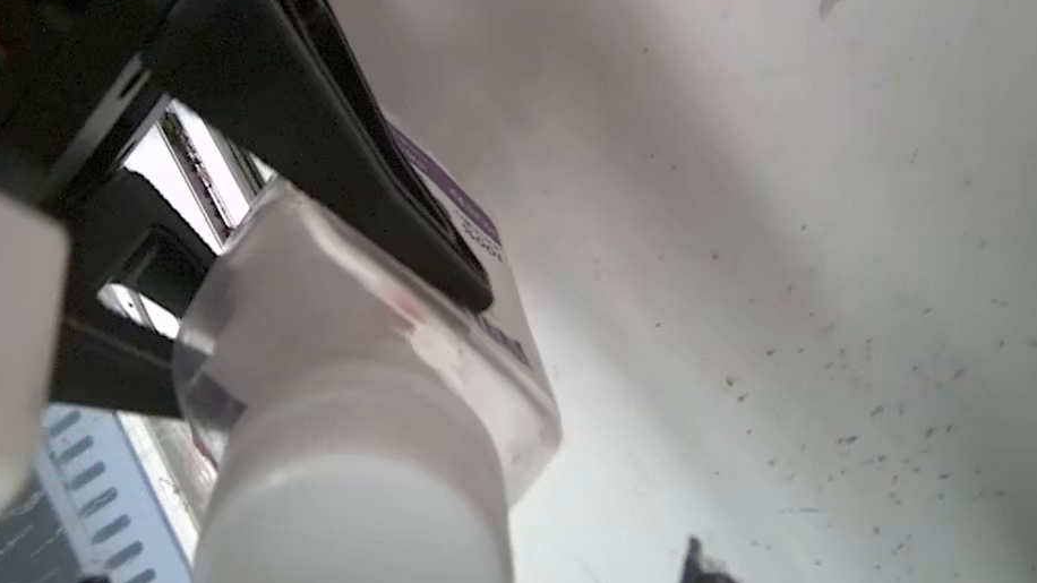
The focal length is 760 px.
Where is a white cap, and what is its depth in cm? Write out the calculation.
Pixel: (354, 532)
Edges: (197, 545), (508, 545)
Span in the image = 508 − 197 = 311 px
Actual span ≈ 3.6 cm
Distance = focal length × actual span ÷ span in the image = 760 × 3.6 ÷ 311 = 8.8 cm
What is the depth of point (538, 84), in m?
0.296
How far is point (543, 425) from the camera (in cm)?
13.5
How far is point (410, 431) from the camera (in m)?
0.090
